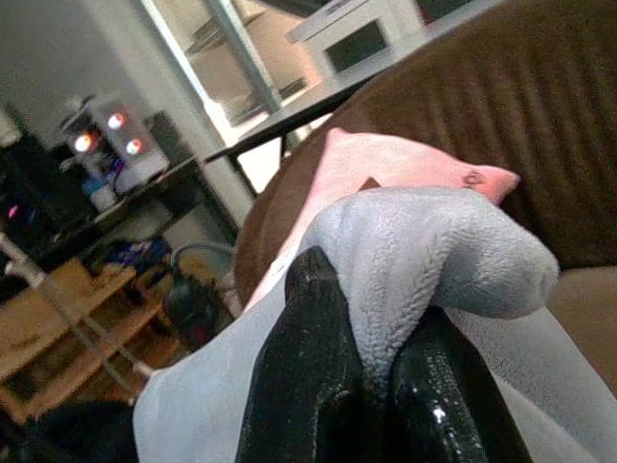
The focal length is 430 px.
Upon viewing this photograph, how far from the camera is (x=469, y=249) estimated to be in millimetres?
67

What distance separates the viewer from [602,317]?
47.0cm

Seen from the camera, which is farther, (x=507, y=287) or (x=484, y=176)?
(x=484, y=176)

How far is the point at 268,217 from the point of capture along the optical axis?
66.6cm

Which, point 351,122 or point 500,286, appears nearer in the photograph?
point 500,286

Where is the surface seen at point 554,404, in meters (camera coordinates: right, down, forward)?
(0.060, 0.042, 0.102)

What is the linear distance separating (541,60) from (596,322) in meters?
0.324

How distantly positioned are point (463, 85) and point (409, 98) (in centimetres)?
8.2

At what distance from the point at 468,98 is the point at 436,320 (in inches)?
23.47

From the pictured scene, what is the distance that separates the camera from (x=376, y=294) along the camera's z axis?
2.57 inches

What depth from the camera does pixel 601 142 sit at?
0.491m

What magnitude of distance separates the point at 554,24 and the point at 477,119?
0.140 meters

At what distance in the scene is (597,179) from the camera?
0.503 meters

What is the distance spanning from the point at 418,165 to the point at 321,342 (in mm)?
507

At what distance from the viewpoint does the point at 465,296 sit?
0.229 feet

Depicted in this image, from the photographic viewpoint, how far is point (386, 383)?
0.204 feet

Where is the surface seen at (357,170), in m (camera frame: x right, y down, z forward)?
(0.064, -0.080, 0.561)

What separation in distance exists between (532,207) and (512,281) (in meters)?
0.554

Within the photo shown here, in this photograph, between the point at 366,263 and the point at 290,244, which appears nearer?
the point at 366,263

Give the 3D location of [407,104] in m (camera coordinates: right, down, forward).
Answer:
(0.151, -0.192, 0.648)

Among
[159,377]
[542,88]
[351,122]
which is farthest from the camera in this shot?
[351,122]

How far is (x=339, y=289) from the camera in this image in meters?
0.071

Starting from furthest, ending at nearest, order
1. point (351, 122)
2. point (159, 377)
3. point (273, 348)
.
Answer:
1. point (351, 122)
2. point (159, 377)
3. point (273, 348)
